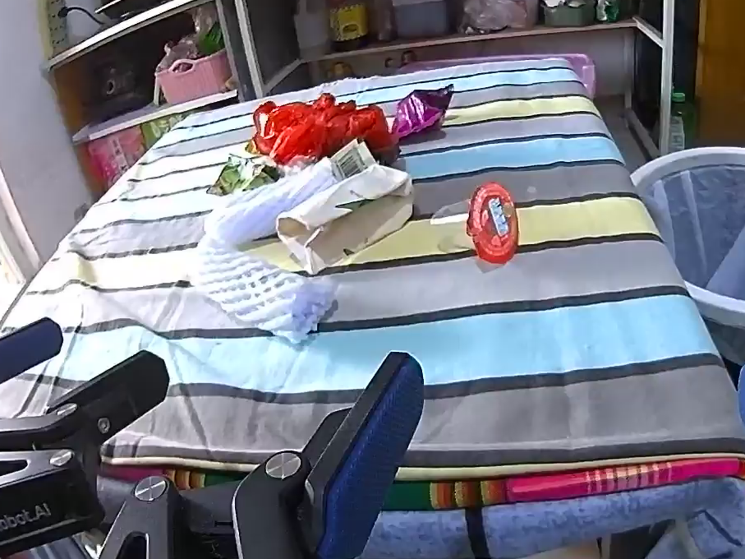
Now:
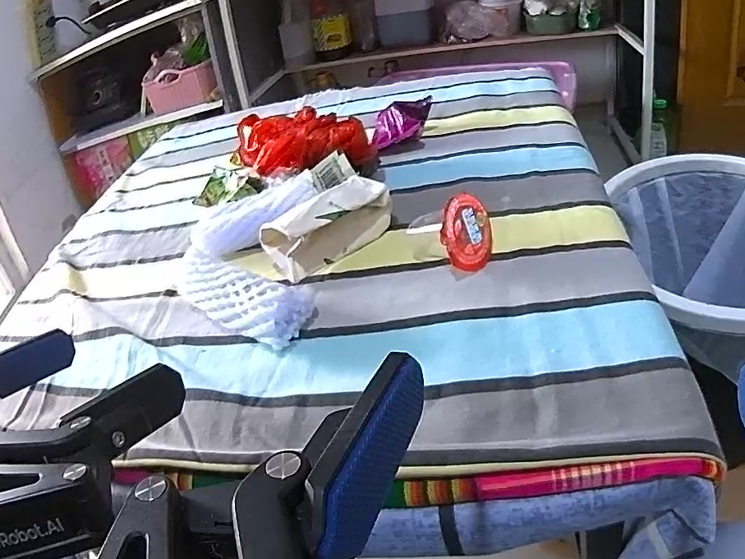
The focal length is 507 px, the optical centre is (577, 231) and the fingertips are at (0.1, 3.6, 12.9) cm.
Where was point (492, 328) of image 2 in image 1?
[523, 322]
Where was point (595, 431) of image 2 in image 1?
[632, 430]
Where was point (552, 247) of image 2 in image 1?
[581, 239]
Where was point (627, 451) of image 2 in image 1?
[665, 452]
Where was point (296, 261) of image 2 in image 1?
[315, 252]
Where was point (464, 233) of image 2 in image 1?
[490, 224]
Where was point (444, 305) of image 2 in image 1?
[473, 298]
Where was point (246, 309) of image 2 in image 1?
[263, 301]
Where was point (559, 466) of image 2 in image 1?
[594, 467]
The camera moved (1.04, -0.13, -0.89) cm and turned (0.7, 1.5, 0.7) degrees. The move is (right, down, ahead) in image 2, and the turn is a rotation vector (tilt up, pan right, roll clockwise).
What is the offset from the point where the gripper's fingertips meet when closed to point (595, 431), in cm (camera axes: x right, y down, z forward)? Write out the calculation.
In image 1: (632, 430)
Lens distortion: too large to triangulate
Depth ≈ 20.7 cm
Right of the camera ≈ 0.8 cm
Down from the camera ≈ 8.6 cm
From the fingertips = (right, down, depth) − fingertips = (0.8, 8.6, 20.7) − (0.1, 3.6, 12.9) = (0.7, 5.0, 7.8) cm
Between the fingers? no
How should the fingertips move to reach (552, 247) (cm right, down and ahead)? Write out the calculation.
In image 1: (581, 239)
Lens distortion: small
With the camera's turn undone = (581, 239) rotated by (-0.7, -1.5, -0.7) degrees = (568, 245)
Disparity in x = 568 − 552 = 16 px
Pixels from centre = 568 − 577 = -9 px
Depth = (focal length × move right − pixels from centre × move ahead) ÷ disparity = (507 × 1.04 − (-9) × (-0.89)) ÷ 16 = (527.28 − 8.01) ÷ 16 = 519.27 ÷ 16 = 32.5 cm
Right of the camera = (x − centre x) × depth ÷ focal length = (552 − 577) × 32.5 ÷ 507 = -1.6 cm
Down from the camera = (y − centre y) × depth ÷ focal length = (247 − 231) × 32.5 ÷ 507 = 1.0 cm
From the fingertips = (right, down, depth) − fingertips = (-1.6, 1.0, 32.5) − (0.1, 3.6, 12.9) = (-1.7, -2.6, 19.6) cm
Between the fingers? no
